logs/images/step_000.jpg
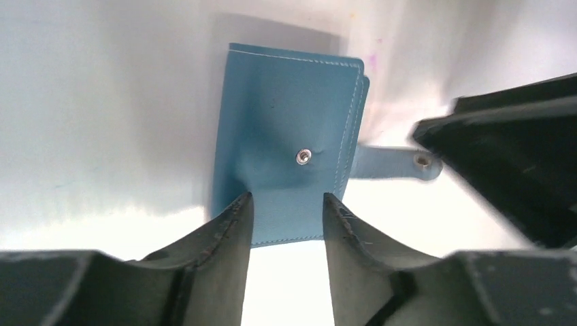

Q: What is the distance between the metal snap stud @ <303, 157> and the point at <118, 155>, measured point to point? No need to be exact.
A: 8 cm
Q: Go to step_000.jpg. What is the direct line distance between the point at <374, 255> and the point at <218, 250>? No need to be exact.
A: 4 cm
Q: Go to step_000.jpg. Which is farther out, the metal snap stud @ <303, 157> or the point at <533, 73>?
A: the point at <533, 73>
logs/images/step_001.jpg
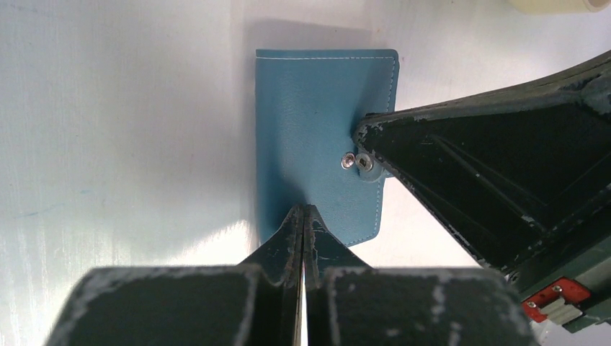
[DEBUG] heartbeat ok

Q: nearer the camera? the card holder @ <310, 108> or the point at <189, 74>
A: the point at <189, 74>
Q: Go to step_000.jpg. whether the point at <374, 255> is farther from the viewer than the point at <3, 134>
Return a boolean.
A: false
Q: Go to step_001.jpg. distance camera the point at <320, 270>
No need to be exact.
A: 8 cm
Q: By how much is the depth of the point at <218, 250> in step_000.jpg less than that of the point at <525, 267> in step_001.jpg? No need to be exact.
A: 3 cm
